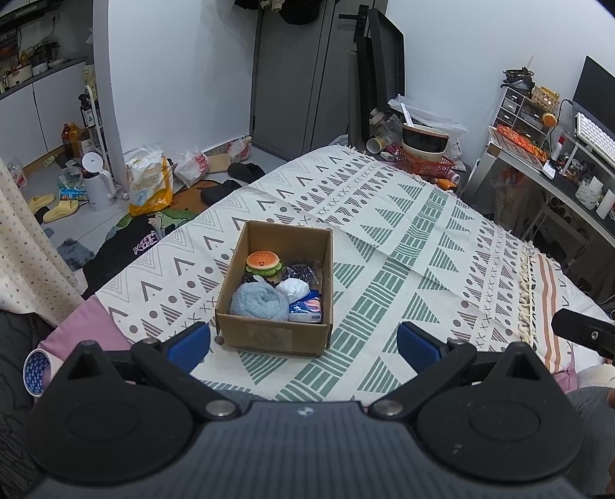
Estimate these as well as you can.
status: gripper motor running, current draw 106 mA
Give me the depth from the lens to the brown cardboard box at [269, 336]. 37.5 cm
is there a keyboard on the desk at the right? yes, a white one
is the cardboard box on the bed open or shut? the box is open at the top.
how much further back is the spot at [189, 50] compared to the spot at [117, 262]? 17.0 cm
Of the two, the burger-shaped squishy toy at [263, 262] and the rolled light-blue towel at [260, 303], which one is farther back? The burger-shaped squishy toy
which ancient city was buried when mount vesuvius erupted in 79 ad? pompeii was buried by that eruption, along with nearby herculaneum.
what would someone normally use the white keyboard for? it's used for typing on a computer.
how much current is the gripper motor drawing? it's drawing 106 mA.
